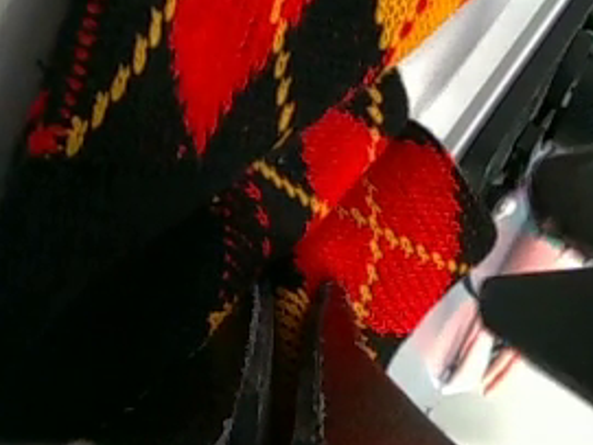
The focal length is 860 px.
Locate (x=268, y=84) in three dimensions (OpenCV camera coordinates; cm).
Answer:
(-0.3, -1.7, 10.2)

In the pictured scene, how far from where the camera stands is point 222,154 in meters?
0.101

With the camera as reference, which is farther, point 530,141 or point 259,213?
point 530,141

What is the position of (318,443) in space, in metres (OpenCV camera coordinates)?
(0.002, 0.020, 0.079)

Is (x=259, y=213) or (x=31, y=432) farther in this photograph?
(x=259, y=213)

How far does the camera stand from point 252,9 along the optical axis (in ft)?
0.313

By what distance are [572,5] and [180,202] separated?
31.5 cm

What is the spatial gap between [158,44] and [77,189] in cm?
1.7

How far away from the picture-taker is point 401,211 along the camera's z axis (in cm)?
14.9

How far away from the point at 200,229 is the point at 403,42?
0.123 ft

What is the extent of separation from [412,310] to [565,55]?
0.804 ft

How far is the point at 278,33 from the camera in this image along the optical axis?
100 millimetres

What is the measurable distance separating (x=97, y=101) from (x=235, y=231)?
43 mm

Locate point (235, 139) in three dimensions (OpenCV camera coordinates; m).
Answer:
(-0.007, -0.010, 0.102)

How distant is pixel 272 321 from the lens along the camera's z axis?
120 millimetres

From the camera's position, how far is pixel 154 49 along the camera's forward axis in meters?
0.087

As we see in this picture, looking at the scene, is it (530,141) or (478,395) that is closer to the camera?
(530,141)

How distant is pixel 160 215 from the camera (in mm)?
97

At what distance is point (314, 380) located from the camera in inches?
3.79

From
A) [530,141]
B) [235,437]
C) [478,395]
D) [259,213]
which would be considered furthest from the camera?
[478,395]

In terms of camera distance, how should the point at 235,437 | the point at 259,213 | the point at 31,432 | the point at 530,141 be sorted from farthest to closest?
the point at 530,141 → the point at 259,213 → the point at 31,432 → the point at 235,437

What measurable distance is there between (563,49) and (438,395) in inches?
21.49

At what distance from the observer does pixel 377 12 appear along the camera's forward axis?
10.9cm
